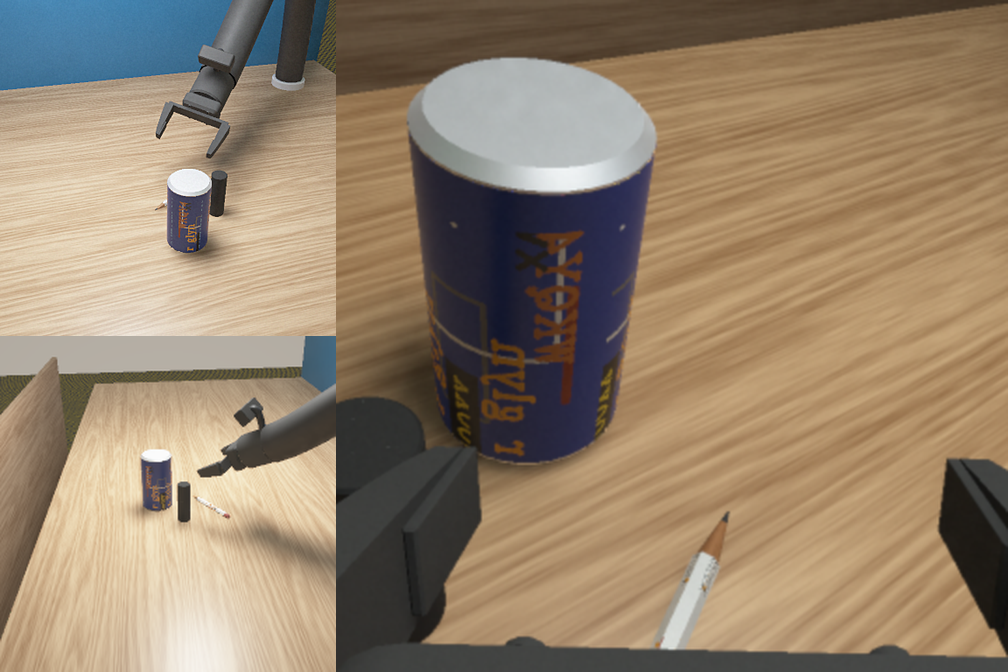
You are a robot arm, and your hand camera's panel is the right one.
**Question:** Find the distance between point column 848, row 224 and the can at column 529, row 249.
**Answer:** Roughly 253 millimeters

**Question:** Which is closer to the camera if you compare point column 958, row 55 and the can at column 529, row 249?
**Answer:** The can at column 529, row 249

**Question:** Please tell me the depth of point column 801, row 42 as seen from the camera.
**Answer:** Roughly 577 millimeters

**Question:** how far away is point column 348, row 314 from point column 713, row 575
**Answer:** Roughly 179 millimeters

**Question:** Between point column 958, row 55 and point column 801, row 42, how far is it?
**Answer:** Roughly 144 millimeters

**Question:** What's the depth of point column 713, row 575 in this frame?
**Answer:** Roughly 239 millimeters

